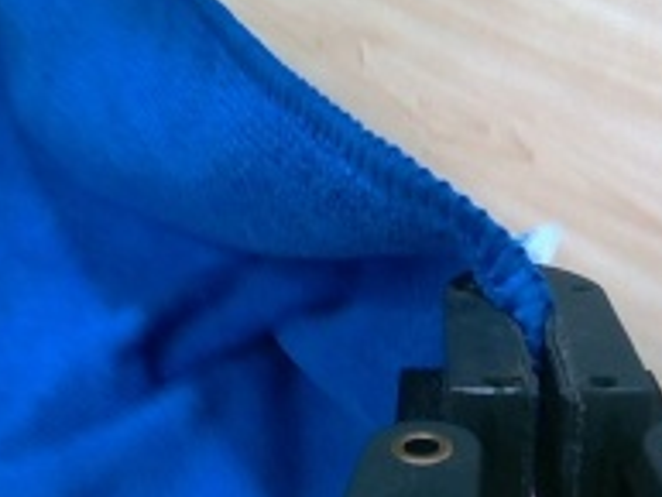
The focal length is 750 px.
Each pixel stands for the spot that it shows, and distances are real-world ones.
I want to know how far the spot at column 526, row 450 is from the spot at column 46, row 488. 16.9 centimetres
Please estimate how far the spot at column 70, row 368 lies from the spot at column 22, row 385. 1.5 centimetres
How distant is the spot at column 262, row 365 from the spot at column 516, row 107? 16.3 centimetres
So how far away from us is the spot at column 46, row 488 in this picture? 20.9 centimetres
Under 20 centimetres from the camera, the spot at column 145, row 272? no
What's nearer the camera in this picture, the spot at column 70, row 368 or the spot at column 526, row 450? the spot at column 526, row 450
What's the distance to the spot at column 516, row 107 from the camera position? 31.4 centimetres
